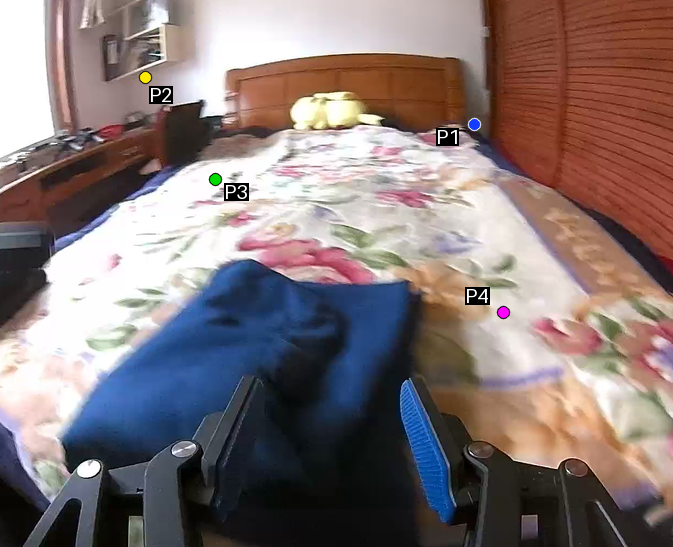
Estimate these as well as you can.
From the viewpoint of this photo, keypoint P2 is 1.90m away.
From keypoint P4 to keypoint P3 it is 1.10m.
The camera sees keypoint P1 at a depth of 1.84m.
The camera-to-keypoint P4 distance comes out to 0.44m.
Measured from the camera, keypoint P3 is 1.19m away.
